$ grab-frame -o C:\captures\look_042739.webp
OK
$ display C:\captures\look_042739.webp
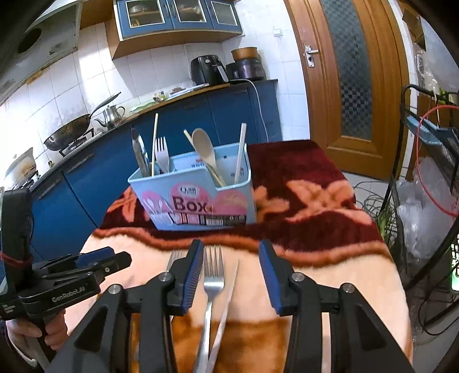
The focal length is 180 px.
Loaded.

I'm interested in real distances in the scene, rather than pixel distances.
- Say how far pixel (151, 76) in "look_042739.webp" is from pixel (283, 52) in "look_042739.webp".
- 107 centimeters or so.
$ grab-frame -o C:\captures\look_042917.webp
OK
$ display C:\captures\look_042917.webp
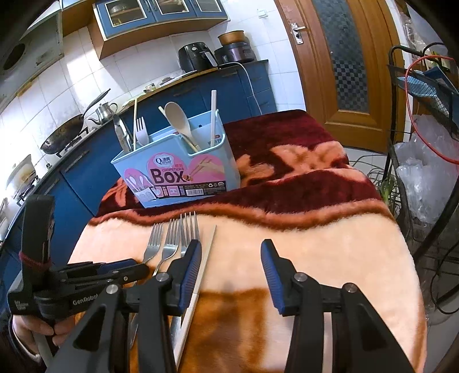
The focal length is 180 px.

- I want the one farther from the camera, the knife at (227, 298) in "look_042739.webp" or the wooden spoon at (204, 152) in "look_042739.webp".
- My answer is the wooden spoon.
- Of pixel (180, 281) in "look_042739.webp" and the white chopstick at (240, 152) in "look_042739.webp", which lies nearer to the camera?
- Pretty sure it's pixel (180, 281) in "look_042739.webp".
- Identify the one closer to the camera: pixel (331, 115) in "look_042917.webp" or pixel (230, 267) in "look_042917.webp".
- Pixel (230, 267) in "look_042917.webp" is closest.
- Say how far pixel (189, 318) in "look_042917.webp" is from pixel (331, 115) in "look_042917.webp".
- 147 centimeters or so.
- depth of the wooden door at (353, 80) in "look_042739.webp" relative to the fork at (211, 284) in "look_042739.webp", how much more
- Roughly 59 centimeters.
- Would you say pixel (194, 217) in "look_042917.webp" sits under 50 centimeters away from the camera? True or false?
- true
